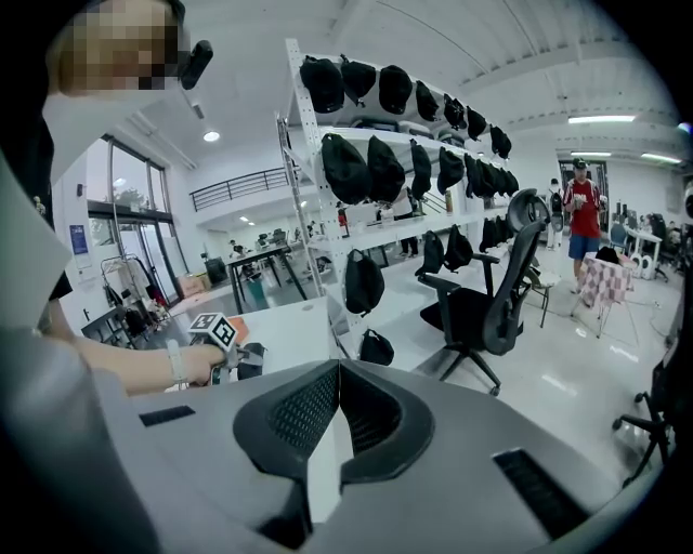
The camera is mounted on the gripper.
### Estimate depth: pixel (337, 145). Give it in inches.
Approximately 17.9 inches.

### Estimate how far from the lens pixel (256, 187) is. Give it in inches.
Approximately 174.8 inches.

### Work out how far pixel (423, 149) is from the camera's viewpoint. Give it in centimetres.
Approximately 55.4 centimetres.

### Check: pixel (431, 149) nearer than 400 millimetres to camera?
Nope.

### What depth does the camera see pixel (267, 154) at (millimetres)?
Approximately 4159 millimetres.

